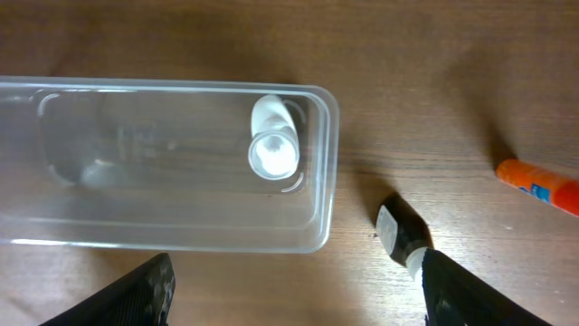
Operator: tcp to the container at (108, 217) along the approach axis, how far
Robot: Roughly 21.3 cm
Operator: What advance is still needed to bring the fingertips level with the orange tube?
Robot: Roughly 16.3 cm
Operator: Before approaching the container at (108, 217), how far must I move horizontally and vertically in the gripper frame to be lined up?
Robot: 21.3 cm to the left; 13.2 cm down
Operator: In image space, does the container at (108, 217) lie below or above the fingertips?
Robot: Above
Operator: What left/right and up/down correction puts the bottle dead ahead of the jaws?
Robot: 0.9 cm to the left; 0.0 cm up
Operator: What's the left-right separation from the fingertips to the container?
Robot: 21.3 cm to the left
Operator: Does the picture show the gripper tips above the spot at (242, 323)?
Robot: Yes
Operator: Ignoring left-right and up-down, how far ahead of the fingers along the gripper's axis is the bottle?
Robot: Roughly 10.5 cm
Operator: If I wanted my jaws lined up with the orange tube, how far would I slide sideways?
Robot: 23.2 cm to the right
